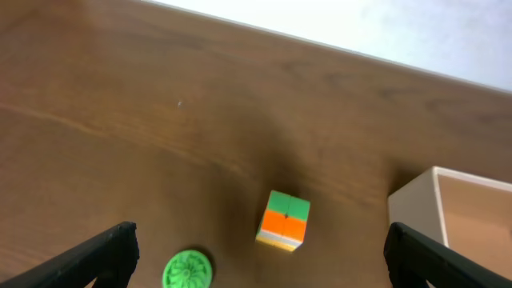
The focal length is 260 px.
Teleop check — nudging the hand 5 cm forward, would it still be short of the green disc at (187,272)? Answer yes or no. Yes.
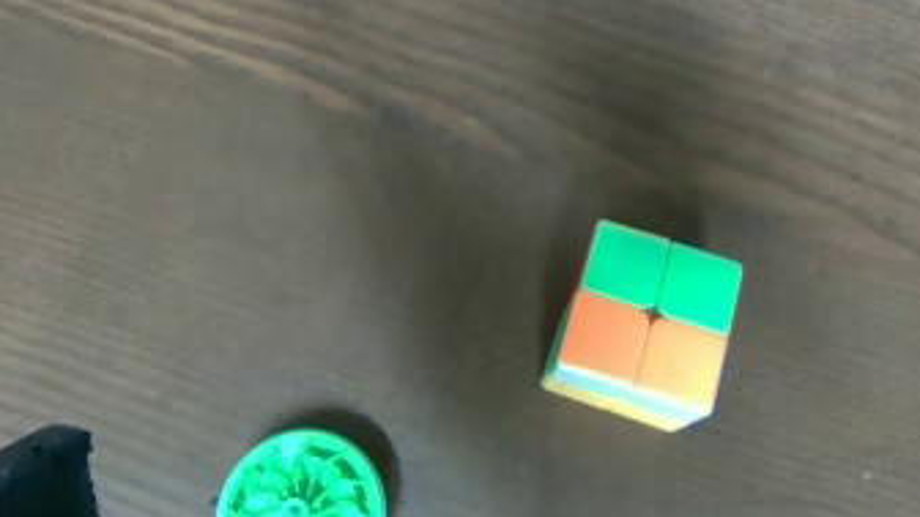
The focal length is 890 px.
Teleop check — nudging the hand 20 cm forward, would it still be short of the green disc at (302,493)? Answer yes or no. No.
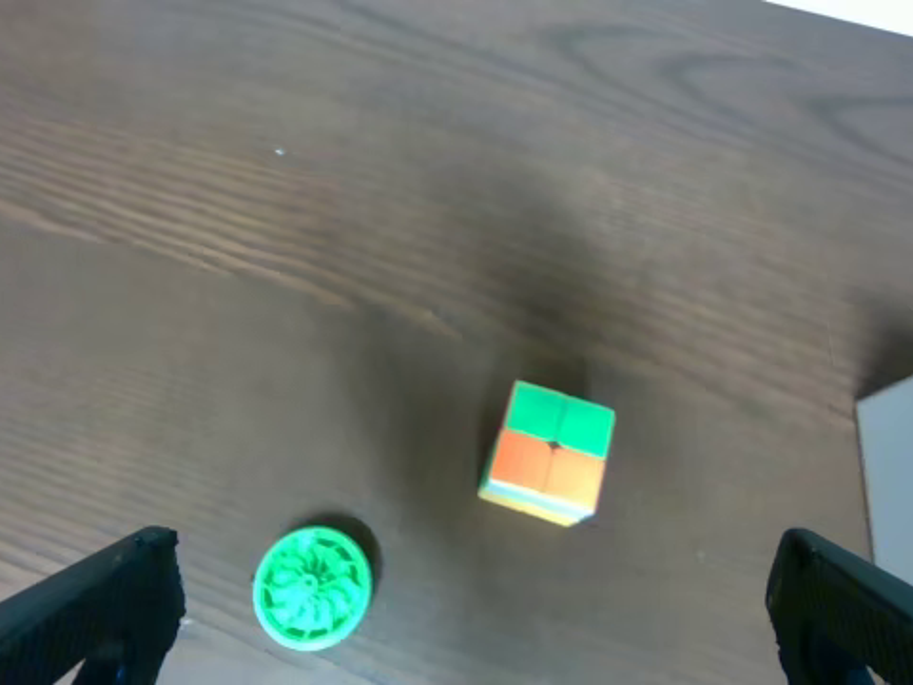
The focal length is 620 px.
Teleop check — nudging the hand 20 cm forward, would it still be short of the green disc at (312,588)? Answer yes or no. No.
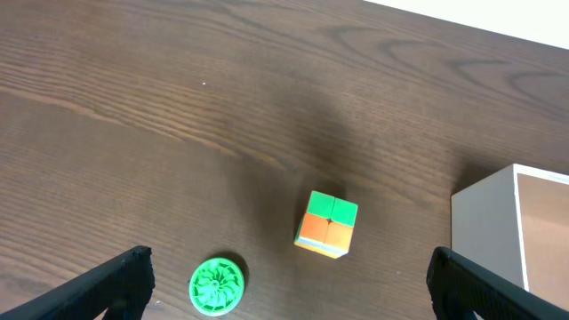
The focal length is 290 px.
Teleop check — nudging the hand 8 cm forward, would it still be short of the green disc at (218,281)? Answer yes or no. Yes.
